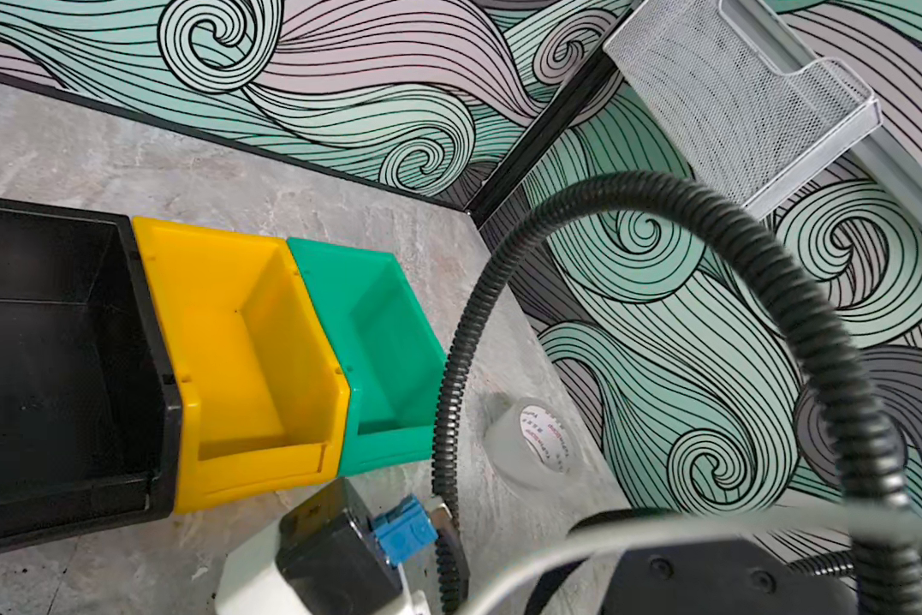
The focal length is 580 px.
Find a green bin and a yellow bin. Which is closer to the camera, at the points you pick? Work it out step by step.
Green bin: pixel (365, 301), depth ≈ 57.0 cm
Yellow bin: pixel (256, 368), depth ≈ 47.9 cm
Compare the depths: 47.9 < 57.0
Answer: yellow bin
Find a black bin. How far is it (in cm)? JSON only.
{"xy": [39, 397], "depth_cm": 36.4}
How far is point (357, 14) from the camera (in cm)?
63.2
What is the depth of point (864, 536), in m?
0.086
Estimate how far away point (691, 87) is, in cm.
65.1
